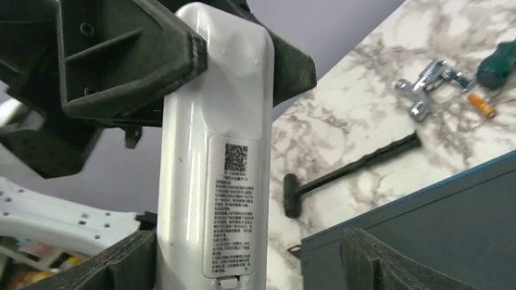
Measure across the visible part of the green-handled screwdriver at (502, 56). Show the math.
Physical span ≈ 2.8 cm
Opposite edges: (494, 51), (515, 65)
Span in the image = √((515 - 494)² + (65 - 51)²) = 25 px
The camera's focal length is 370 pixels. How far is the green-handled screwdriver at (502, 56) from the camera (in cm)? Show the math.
Depth = focal length · physical span / span in the image = 370 · 2.8 / 25 = 41.4 cm
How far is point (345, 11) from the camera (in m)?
0.676
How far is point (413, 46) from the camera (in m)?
0.565
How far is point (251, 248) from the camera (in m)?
0.139
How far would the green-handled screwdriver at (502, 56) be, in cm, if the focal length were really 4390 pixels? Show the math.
Depth = focal length · physical span / span in the image = 4390 · 2.8 / 25 = 491.7 cm
